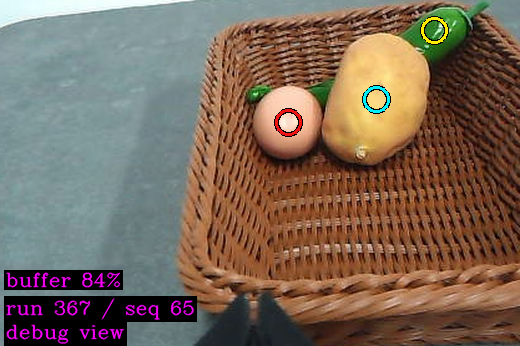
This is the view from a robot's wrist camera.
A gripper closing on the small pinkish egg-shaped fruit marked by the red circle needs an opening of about 0.04 m.
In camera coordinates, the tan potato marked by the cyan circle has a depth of 0.31 m.
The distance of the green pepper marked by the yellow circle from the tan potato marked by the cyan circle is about 0.11 m.
